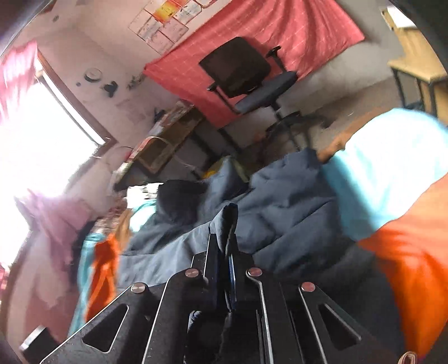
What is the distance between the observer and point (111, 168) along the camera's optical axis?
3.339 ft

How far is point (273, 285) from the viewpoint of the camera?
6.7 centimetres

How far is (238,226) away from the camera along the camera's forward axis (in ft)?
0.78

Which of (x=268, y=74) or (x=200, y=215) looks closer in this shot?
(x=200, y=215)

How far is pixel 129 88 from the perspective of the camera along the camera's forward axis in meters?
1.32

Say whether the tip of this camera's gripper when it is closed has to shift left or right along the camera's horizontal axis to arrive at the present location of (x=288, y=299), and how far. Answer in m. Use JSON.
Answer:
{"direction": "right", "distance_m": 0.029}

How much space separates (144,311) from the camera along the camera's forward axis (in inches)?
2.16

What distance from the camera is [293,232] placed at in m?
0.18

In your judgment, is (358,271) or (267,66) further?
(267,66)

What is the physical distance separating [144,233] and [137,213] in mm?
172

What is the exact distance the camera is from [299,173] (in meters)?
0.23

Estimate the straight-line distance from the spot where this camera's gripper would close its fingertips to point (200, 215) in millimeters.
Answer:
260

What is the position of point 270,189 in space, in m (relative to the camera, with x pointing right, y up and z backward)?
(0.071, 0.007, -0.241)

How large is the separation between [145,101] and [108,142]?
2.201ft

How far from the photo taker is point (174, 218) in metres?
0.39

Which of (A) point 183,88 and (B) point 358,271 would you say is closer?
(B) point 358,271

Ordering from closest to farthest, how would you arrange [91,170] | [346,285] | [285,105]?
[346,285] → [91,170] → [285,105]

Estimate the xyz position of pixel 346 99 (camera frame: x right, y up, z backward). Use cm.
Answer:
(110.8, 83.8, -105.6)

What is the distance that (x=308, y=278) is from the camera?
0.456 feet

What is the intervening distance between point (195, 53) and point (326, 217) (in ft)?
5.31

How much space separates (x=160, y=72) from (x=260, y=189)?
1.66m

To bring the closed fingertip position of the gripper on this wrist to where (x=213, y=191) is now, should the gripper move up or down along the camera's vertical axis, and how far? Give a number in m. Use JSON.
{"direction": "up", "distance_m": 0.043}

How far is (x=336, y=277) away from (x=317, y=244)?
0.136 feet

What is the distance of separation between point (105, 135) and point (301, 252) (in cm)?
139.9

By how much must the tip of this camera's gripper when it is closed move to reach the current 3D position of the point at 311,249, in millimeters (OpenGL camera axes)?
(90, -19, -22)

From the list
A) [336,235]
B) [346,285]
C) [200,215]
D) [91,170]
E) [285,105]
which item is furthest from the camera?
[285,105]

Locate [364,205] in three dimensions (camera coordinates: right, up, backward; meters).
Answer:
(0.199, -0.016, -0.180)
